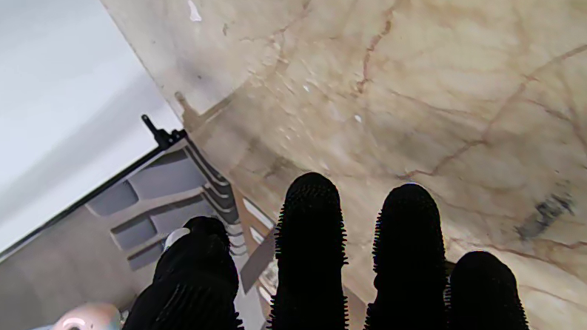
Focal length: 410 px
<question>Which sits closer to the camera, point (330, 84) or point (391, 60), in this frame?</question>
<answer>point (391, 60)</answer>
<question>How far back from the lens is point (4, 159)?</question>
<answer>141.9 centimeters</answer>
<question>What's the distance to point (27, 170) from the camera position?</question>
<answer>146.8 centimeters</answer>
<question>How far is point (21, 315) from me, looking through this camera?</question>
<answer>79.5 centimeters</answer>
